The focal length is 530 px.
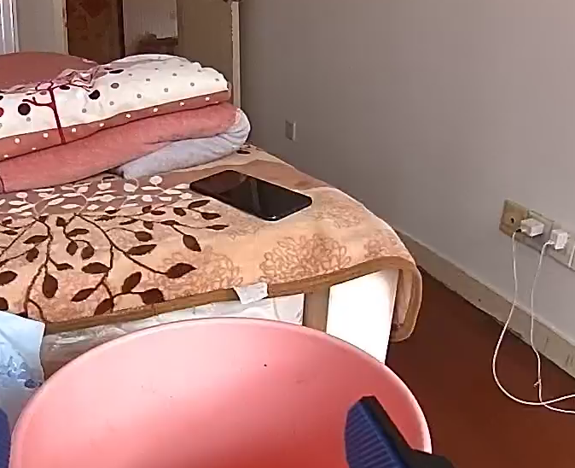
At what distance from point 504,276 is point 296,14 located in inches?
55.37

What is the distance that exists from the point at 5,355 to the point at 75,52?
336.5 centimetres

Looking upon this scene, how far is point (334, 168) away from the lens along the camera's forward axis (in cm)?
210.3

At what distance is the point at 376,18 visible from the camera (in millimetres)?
1690

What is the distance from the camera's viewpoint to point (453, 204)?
1.525 meters

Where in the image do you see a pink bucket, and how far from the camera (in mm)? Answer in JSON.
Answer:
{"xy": [220, 458], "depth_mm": 376}

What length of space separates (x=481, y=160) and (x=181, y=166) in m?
0.958

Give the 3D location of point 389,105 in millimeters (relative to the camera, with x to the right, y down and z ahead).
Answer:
(354, -430, 1726)

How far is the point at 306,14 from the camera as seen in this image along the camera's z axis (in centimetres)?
207.2

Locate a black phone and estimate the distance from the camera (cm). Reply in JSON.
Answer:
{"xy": [252, 195], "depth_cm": 63.2}

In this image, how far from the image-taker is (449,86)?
1.462 meters

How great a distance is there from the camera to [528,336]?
125.4 centimetres

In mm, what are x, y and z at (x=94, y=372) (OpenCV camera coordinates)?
(-121, 88, 310)

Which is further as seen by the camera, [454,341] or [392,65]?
[392,65]

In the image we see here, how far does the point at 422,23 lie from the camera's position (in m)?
1.501

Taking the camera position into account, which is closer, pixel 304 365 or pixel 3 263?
pixel 304 365

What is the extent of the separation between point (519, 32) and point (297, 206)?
3.156 feet

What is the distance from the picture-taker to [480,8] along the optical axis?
1281 millimetres

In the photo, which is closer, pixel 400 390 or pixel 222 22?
pixel 400 390
